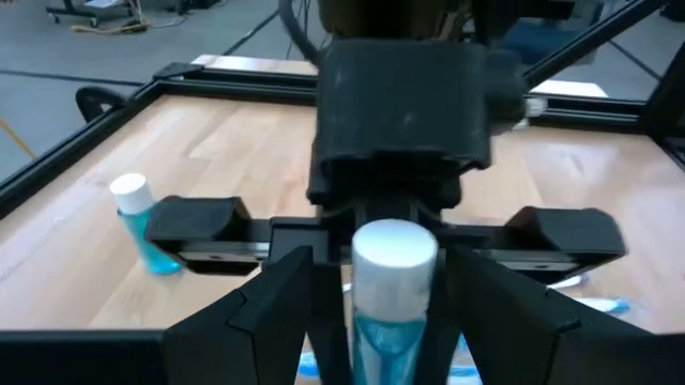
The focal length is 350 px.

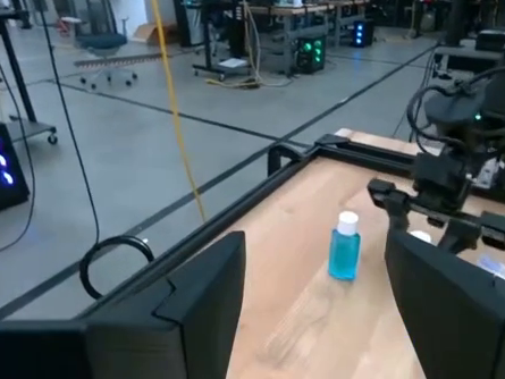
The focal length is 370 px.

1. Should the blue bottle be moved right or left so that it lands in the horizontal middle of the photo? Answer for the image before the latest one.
right
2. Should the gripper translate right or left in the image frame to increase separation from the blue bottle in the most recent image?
left
